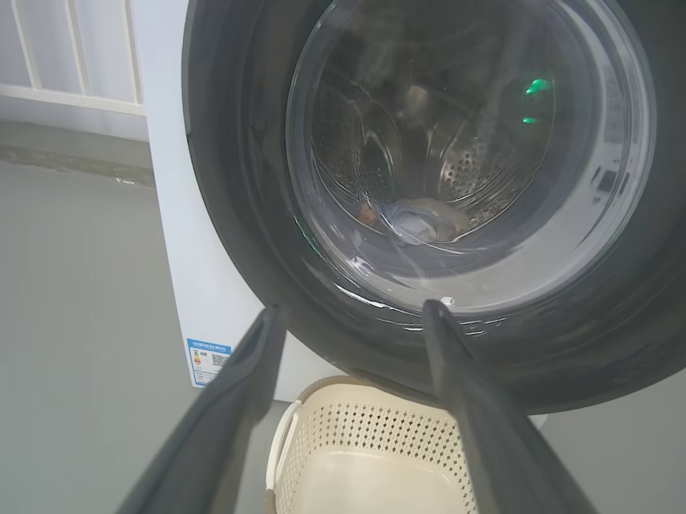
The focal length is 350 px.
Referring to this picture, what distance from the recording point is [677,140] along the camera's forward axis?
0.29 meters

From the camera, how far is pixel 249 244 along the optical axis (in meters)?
0.42

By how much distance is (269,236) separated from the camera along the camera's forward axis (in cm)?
42.3

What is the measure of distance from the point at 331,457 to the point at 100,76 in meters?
1.24

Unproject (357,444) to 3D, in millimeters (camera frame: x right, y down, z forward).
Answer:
(25, 312, 557)

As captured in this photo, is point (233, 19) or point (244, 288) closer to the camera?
point (233, 19)

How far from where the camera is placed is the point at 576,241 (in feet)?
1.29

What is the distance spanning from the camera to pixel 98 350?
25.45 inches

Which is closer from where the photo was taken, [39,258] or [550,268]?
[550,268]

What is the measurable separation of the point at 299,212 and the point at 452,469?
1.453ft

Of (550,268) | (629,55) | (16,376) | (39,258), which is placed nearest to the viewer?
(629,55)

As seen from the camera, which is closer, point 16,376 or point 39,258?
point 16,376

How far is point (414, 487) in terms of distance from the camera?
499 millimetres

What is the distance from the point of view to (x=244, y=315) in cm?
52.7

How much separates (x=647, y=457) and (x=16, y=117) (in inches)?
78.78

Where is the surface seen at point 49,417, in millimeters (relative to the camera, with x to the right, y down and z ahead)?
(-450, 246, 525)

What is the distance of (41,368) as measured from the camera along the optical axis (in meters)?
0.60

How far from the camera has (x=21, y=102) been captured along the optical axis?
3.835 feet

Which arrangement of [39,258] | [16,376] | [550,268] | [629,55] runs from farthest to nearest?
[39,258]
[16,376]
[550,268]
[629,55]

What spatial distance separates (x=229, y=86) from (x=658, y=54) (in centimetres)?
38.3

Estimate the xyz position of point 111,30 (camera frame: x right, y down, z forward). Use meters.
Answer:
(-0.647, -0.637, 0.996)

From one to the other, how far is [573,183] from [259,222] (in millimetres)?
361

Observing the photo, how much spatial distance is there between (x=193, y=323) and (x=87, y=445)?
0.737 ft
